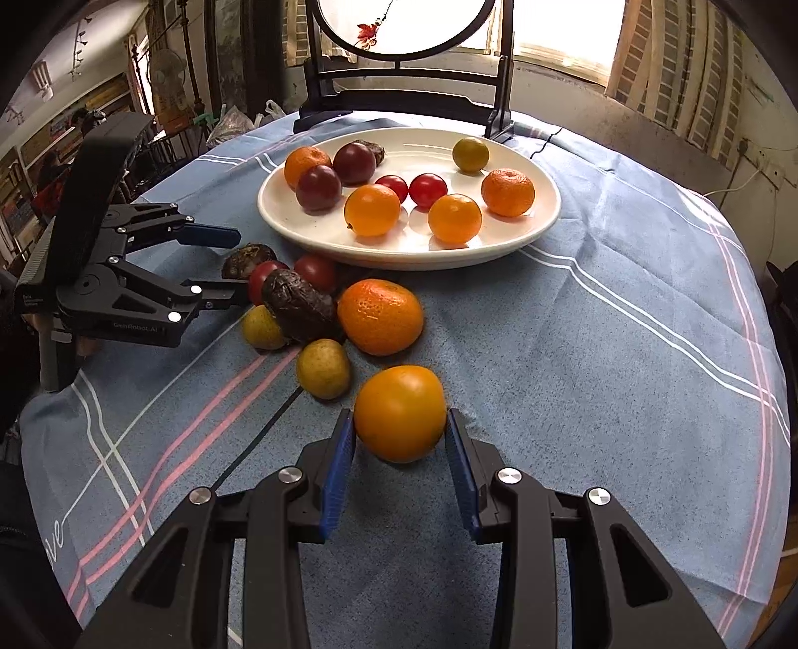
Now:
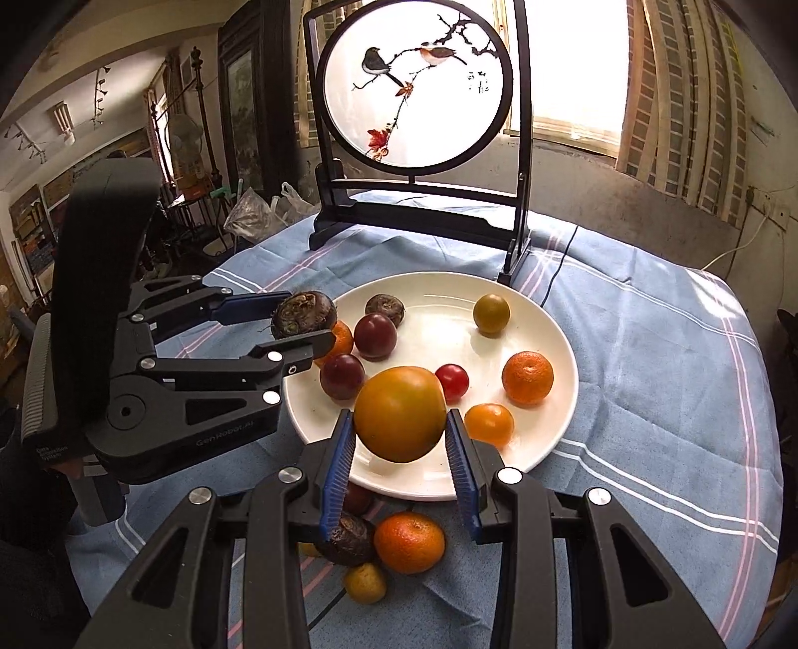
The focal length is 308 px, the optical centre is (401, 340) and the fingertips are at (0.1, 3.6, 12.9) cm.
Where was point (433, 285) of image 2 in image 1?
[413, 137]
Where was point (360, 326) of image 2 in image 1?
[340, 153]
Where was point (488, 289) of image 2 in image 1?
[467, 136]
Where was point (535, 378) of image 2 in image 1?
[515, 184]
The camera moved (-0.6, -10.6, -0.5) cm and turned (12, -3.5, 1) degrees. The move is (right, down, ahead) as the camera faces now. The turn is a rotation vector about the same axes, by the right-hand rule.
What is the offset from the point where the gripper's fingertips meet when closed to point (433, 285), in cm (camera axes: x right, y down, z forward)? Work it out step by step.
Same point in image 1: (413, 137)
Lens distortion: too large to triangulate
Estimated depth ≈ 34.9 cm
Right of the camera ≈ 3.8 cm
Down from the camera ≈ -6.3 cm
From the fingertips = (right, down, depth) - fingertips = (3.8, -6.3, 34.9) - (0.1, 3.6, 12.9) = (3.7, -9.9, 22.0) cm
Between the fingers? no
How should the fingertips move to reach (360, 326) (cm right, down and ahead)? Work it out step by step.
Same point in image 1: (340, 153)
Lens distortion: too large to triangulate
Estimated depth ≈ 28.2 cm
Right of the camera = (x - centre x) × depth / focal length = (360 - 401) × 28.2 / 308 = -3.8 cm
Down from the camera = (y - centre y) × depth / focal length = (326 - 340) × 28.2 / 308 = -1.3 cm
From the fingertips = (right, down, depth) - fingertips = (-3.8, -1.3, 28.2) - (0.1, 3.6, 12.9) = (-3.9, -4.9, 15.3) cm
Between the fingers? no
